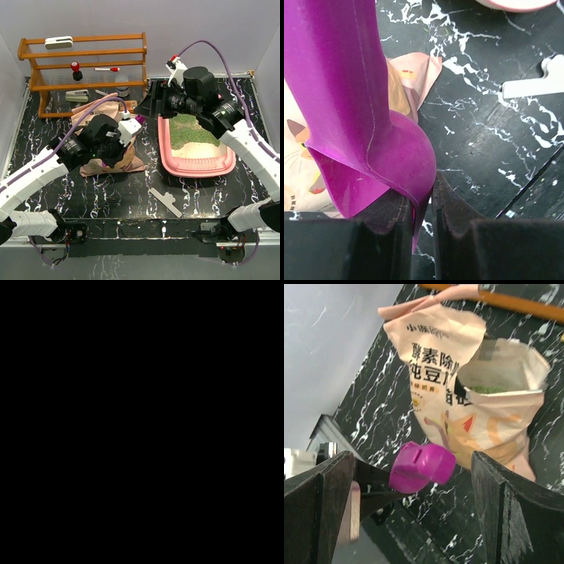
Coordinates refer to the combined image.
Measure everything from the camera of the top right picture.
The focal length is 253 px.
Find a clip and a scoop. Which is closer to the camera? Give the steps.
Clip: pixel (563, 81), depth ~ 31.7 cm
Scoop: pixel (341, 88), depth ~ 6.0 cm
Comparison: 6.0 < 31.7
Closer to the camera: scoop
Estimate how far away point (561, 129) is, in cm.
33.6
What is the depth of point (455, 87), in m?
0.33
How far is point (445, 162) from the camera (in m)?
0.35
